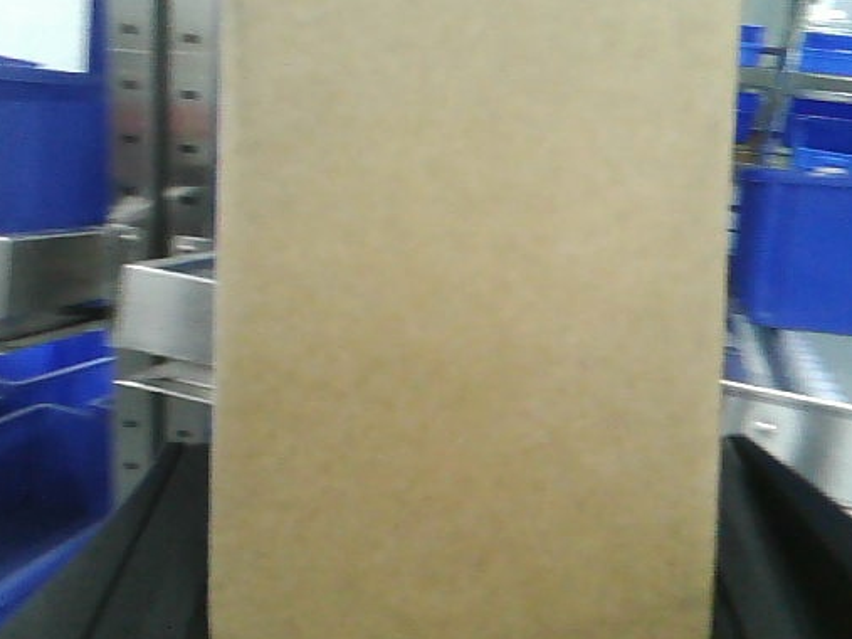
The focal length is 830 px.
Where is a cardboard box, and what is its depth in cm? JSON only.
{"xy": [481, 279], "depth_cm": 7.1}
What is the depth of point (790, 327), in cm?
89.7
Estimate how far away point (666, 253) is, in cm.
7.5
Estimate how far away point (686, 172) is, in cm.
7.6
